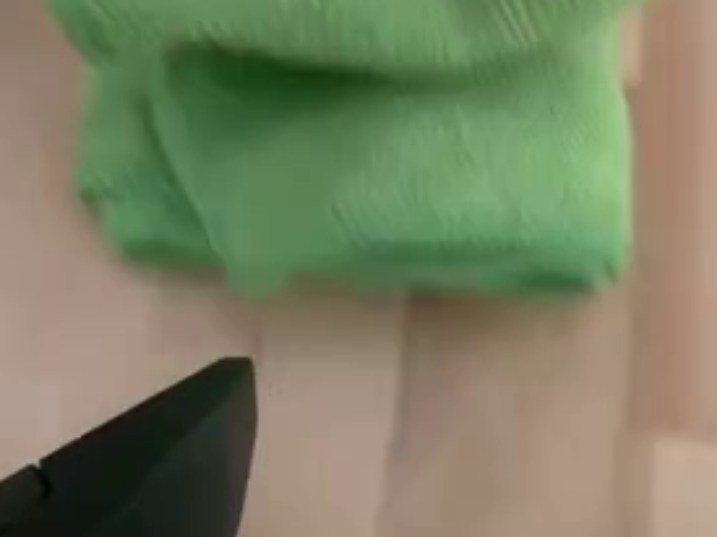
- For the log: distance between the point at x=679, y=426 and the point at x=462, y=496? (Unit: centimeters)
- 4.6cm
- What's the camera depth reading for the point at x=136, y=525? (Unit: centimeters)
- 7.4cm
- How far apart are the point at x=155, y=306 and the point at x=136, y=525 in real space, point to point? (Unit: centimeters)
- 8.5cm
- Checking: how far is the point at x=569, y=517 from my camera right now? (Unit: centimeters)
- 15.5cm
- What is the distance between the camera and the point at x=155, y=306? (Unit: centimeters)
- 15.6cm
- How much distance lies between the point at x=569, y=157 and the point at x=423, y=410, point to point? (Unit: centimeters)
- 5.4cm
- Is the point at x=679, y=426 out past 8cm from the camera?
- yes
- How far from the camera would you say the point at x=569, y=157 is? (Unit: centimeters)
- 13.6cm
